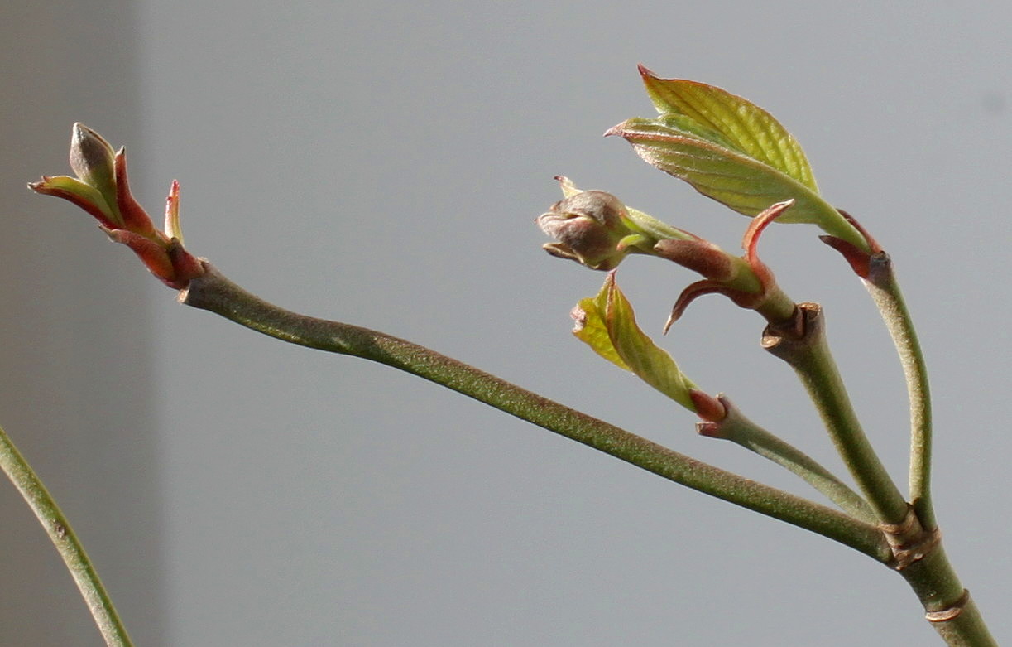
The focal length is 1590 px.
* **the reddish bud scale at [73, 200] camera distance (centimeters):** 12
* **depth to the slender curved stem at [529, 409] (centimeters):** 13
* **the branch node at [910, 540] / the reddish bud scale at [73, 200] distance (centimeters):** 7
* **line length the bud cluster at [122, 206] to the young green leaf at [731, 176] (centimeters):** 5
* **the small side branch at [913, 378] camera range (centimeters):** 13
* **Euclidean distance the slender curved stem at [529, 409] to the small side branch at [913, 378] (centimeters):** 3
